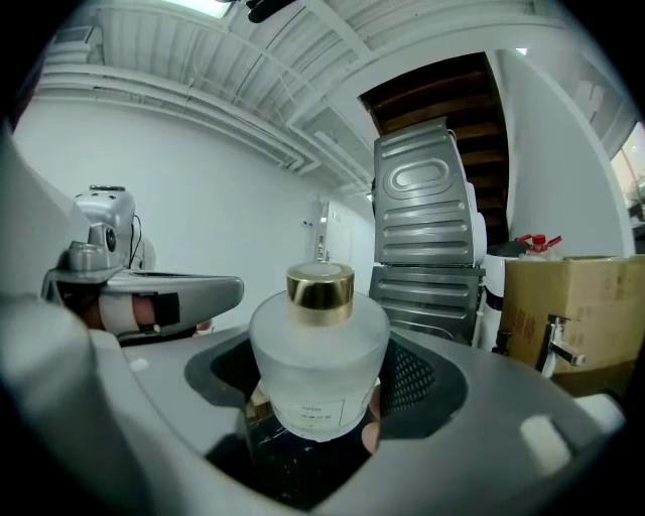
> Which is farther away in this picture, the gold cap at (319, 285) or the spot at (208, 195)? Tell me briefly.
It's the spot at (208, 195).
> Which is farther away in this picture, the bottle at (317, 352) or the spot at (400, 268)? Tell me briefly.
It's the spot at (400, 268).
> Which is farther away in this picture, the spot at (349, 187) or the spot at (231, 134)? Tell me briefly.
It's the spot at (349, 187).
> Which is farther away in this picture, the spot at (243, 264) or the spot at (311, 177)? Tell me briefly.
It's the spot at (311, 177).
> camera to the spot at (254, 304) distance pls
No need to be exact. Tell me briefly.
That's 1.7 metres.
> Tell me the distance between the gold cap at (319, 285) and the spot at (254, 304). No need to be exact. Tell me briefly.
Estimated: 1.9 metres.
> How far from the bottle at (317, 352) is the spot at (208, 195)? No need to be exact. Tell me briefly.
1.9 metres or so.
